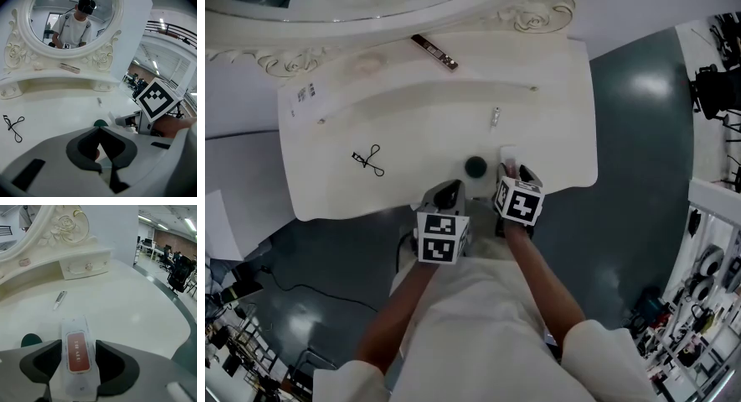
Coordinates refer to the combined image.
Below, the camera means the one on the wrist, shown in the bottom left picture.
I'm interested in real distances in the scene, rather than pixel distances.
What is the direct line distance between the spot at pixel 61,259 and the spot at pixel 14,323? Answer in a sentence.
Going straight from the spot at pixel 61,259 to the spot at pixel 14,323 covers 225 millimetres.

Where along the depth axis is the spot at pixel 25,264, counting from the camera? Answer in a sentence.
The range from the camera to the spot at pixel 25,264 is 145 millimetres.

Guess how far the red label near 77,359 is from the lens. Answer in a sentence.
The depth at the red label near 77,359 is 82 millimetres.

For my depth test, please say which of the spot at pixel 14,323 and the spot at pixel 22,291 is the farther object. Answer in a sentence.
For the spot at pixel 14,323 versus the spot at pixel 22,291, the deeper object is the spot at pixel 22,291.

How far back from the lens is the spot at pixel 80,335? Answer in a sentence.
The depth at the spot at pixel 80,335 is 106 millimetres.

how far is the red label near 77,359 from the spot at pixel 39,241 in real life
Answer in a sentence.
The distance from the spot at pixel 39,241 to the red label near 77,359 is 389 millimetres.

For the log: distance between the spot at pixel 25,264 and the spot at pixel 22,291? Answer in a sentence.
A straight line from the spot at pixel 25,264 to the spot at pixel 22,291 would be 133 millimetres long.

Camera distance of the spot at pixel 61,259? Answer in a sentence.
The photo places the spot at pixel 61,259 at a depth of 169 millimetres.

